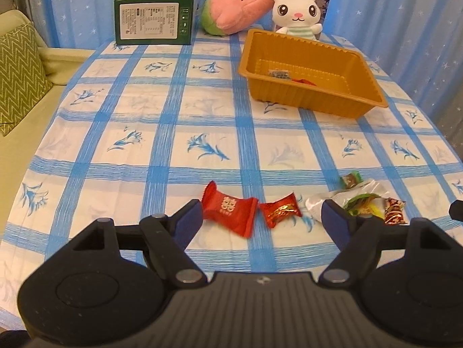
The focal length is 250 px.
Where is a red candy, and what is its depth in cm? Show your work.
Pixel: (235, 213)
Edges: (202, 198), (253, 219)
Apparent span = √((253 − 202)² + (219 − 198)²) = 55 px
Real span ≈ 6.0 cm
Depth = focal length × real span ÷ apparent span = 250 × 6.0 ÷ 55 = 27.3 cm
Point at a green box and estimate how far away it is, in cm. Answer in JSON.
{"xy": [154, 13], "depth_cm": 49.9}
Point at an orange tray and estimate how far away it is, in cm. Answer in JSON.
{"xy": [334, 92], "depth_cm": 39.8}
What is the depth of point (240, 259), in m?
0.240
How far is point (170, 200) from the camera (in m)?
0.275
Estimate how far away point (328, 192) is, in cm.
30.8
